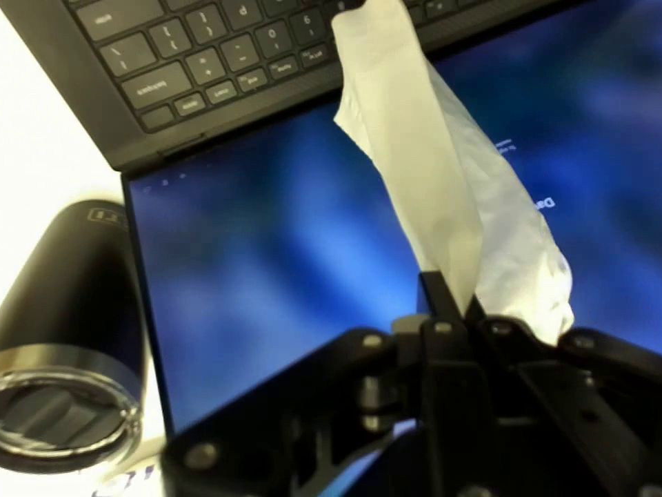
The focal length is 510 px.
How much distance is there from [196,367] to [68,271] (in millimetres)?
77

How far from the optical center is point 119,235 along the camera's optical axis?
11.15 inches

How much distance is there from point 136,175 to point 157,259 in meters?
0.059

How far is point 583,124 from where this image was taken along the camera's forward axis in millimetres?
250

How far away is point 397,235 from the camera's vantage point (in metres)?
0.244

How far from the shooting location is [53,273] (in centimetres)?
24.1

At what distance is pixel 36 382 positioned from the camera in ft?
0.660

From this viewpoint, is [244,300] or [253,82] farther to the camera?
[253,82]

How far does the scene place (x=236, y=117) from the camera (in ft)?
0.926

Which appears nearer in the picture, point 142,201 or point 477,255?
point 477,255

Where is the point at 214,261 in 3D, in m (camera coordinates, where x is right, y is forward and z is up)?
(-0.058, 0.257, -0.006)

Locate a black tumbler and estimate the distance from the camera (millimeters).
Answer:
(58,304), 222 millimeters

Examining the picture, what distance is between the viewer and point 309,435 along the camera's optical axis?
3.90 inches

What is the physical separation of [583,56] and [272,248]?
0.195m

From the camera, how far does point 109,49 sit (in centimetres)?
24.9

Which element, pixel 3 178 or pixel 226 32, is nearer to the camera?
pixel 226 32

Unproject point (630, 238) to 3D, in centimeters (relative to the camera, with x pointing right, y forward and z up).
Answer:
(13.4, 22.1, 0.4)

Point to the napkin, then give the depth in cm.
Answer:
[414,145], 17.2 cm

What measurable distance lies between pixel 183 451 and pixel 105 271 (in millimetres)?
187
